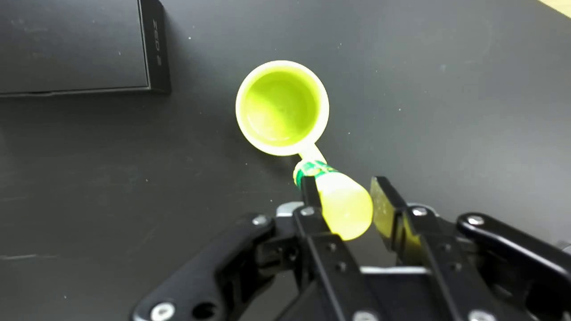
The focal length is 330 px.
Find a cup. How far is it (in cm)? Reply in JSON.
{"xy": [282, 100], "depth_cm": 37.9}
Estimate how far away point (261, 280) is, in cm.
12.0
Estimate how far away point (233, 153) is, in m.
0.40
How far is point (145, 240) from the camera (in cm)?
40.7
